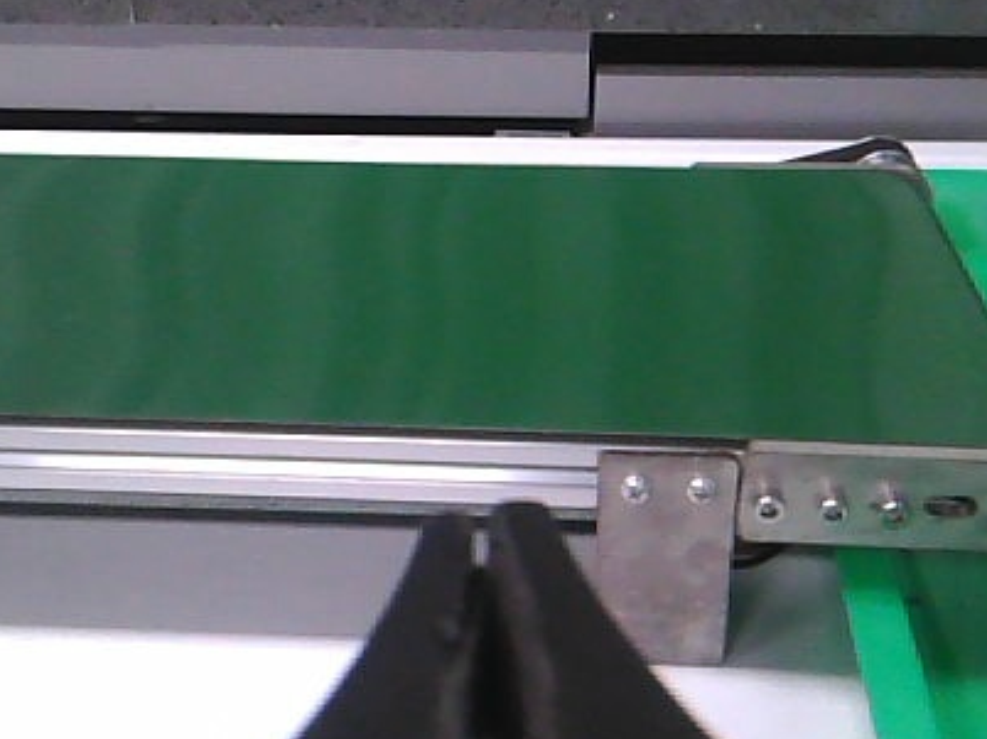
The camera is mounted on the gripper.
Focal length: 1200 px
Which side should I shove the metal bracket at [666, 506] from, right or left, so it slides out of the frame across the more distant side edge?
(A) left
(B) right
B
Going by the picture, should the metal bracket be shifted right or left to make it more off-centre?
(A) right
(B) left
A
